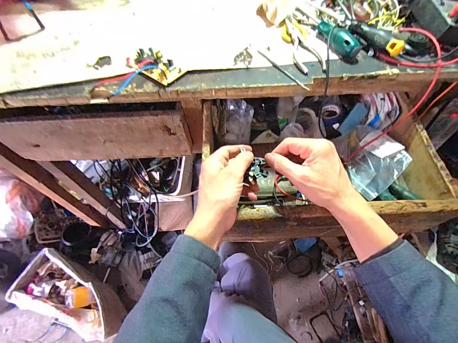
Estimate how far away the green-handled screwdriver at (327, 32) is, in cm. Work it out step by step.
Edges: (297, 5), (356, 56)
Real size across the view ≈ 13.9 cm
Size in pixels = √((356 - 297)² + (56 - 5)²) = 78 px
Focal length ≈ 240 px
Depth = focal length × real size / size in pixels = 240 × 13.9 / 78 = 42.8 cm
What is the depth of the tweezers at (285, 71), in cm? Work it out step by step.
Edges: (257, 50), (308, 91)
Real size across the view ≈ 10.8 cm
Size in pixels = √((308 - 257)² + (91 - 50)²) = 65 px
Depth = focal length × real size / size in pixels = 240 × 10.8 / 65 = 39.9 cm
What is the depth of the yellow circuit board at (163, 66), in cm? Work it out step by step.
Edges: (136, 51), (177, 79)
Real size across the view ≈ 8.3 cm
Size in pixels = √((177 - 136)² + (79 - 51)²) = 50 px
Depth = focal length × real size / size in pixels = 240 × 8.3 / 50 = 39.8 cm
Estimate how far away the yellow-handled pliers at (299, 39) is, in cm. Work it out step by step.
Edges: (290, 15), (323, 72)
Real size across the view ≈ 11.5 cm
Size in pixels = √((323 - 290)² + (72 - 15)²) = 66 px
Depth = focal length × real size / size in pixels = 240 × 11.5 / 66 = 41.8 cm
